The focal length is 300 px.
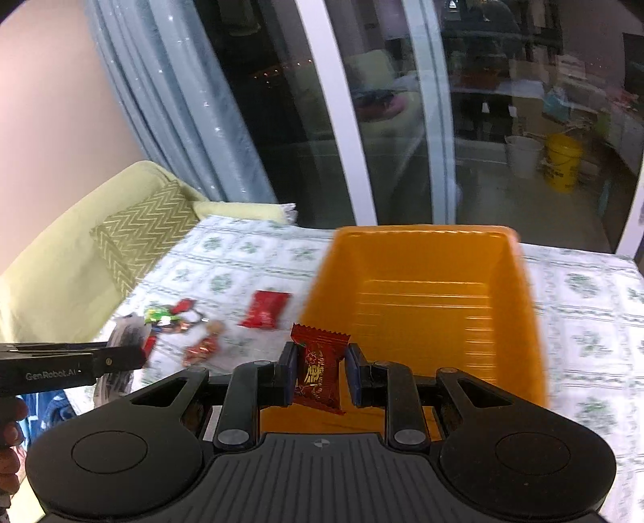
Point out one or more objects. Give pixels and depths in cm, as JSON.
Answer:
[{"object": "crinkly red candy wrapper", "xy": [320, 368], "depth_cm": 13.3}, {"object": "orange plastic bin", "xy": [427, 258], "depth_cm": 34.3}]

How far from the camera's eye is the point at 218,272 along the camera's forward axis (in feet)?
1.588

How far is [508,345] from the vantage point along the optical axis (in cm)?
23.5

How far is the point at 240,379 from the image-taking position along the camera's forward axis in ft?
0.270

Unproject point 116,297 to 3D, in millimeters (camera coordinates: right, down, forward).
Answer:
(-833, 77, 1033)

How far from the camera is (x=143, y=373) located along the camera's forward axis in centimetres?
35.7

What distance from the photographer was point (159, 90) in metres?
0.921

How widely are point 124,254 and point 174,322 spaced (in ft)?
2.458

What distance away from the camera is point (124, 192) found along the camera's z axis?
1.031 m

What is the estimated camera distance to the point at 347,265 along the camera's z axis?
1.183 feet

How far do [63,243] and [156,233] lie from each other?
40.6 centimetres

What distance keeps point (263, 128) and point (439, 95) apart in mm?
829

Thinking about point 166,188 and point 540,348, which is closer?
point 540,348

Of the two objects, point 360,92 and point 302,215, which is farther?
point 302,215

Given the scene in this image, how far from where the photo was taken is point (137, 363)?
0.172 meters

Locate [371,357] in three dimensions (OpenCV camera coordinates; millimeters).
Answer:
(54, 82, 304)

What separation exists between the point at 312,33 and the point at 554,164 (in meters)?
1.853
